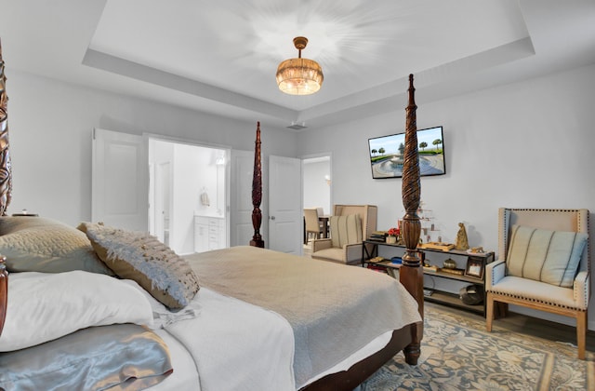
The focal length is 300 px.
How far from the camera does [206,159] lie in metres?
6.66

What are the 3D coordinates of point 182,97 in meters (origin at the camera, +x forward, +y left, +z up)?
(3.86, 1.48, 1.26)

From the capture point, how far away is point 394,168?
4375 mm

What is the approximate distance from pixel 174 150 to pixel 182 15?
4294 millimetres

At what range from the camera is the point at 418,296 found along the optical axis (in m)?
2.20

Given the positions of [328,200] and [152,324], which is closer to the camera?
[152,324]

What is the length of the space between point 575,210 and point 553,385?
1.72 metres

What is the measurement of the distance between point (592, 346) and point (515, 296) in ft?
2.29

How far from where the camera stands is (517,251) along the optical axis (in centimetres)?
306

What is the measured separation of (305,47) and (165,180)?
16.8 ft

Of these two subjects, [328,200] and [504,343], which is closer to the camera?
[504,343]

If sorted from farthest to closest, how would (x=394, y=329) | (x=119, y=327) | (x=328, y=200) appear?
(x=328, y=200) > (x=394, y=329) > (x=119, y=327)

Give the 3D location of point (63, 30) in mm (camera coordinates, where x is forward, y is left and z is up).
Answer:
(2354, 1837, 1297)

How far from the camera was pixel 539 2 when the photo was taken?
6.69 ft

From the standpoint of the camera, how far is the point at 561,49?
104 inches

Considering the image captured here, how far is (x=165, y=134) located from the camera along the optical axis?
13.7ft

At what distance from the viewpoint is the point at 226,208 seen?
15.9 feet

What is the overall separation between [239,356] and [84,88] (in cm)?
378

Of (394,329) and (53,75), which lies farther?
(53,75)

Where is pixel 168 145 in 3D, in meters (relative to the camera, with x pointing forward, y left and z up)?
(6.57, 2.82, 1.09)

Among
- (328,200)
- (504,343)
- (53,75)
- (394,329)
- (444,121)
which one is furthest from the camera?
(328,200)

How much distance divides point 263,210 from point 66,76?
3240 millimetres

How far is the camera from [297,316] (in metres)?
1.39
